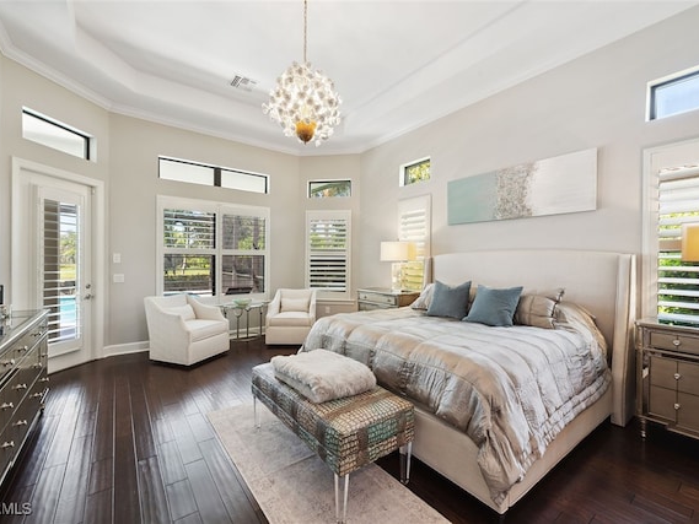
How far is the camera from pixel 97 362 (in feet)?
13.4

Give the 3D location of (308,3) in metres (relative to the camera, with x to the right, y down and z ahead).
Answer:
(-0.39, -2.46, 3.03)

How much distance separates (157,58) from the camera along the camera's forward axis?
383cm

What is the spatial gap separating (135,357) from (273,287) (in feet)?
7.80

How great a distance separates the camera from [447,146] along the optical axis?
4548 mm

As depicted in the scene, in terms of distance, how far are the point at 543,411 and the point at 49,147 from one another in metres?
5.39

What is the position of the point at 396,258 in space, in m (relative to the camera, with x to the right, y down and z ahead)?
(0.67, -0.05, 4.69)

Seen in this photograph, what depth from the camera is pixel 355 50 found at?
3.75 metres

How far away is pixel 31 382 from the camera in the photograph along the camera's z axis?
2.28 meters

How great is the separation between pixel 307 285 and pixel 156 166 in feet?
10.4

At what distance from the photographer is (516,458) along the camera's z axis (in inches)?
65.9

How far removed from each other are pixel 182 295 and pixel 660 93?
5895mm

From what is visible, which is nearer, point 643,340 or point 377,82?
point 643,340

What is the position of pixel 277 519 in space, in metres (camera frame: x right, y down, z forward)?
(-0.38, 1.36, 1.68)

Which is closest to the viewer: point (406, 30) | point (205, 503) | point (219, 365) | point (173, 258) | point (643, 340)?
point (205, 503)

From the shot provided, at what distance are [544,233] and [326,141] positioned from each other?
381 cm

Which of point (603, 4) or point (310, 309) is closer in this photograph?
point (603, 4)

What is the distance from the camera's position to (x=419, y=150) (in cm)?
498

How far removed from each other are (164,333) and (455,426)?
3.69 m

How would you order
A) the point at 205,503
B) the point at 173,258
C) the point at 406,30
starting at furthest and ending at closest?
1. the point at 173,258
2. the point at 406,30
3. the point at 205,503

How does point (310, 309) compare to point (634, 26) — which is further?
point (310, 309)

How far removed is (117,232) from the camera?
14.5 feet

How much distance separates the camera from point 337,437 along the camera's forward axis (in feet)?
5.40
